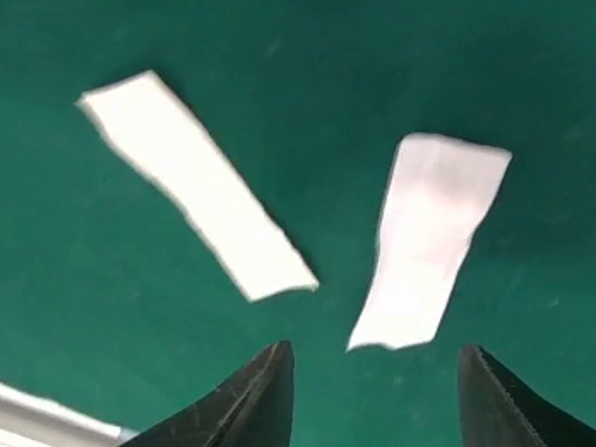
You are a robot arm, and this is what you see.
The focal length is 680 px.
Q: Estimate depth: the point at 518,148. Answer in millimetres. No need to be exact. Answer in a sentence.
A: The distance from the camera to the point at 518,148 is 136 millimetres.
Q: Is the point at 446,77 nearer than 300 millimetres to the camera or not? Answer yes or no.
A: yes
Q: Looking at this photo, what's the depth of the point at 578,5? Answer in millimetres. No need to be exact. Answer in a sentence.
A: The point at 578,5 appears at a camera distance of 114 millimetres.
Q: Length of the straight line joining the point at 518,148 and the point at 446,77? Answer in millimetres. No need to be exact. Answer in a sentence.
A: The 3D distance between the point at 518,148 and the point at 446,77 comes to 21 millimetres.
Q: Is the distance from the camera to the point at 184,108 greater than the distance to the point at 300,38? Answer yes or no.
A: yes
Q: Find the distance between the point at 184,108 and the point at 578,5. Answer in millimetres. No need to be exact. Answer in a sentence.
A: In the real scene, the point at 184,108 and the point at 578,5 are separated by 86 millimetres, point to point.
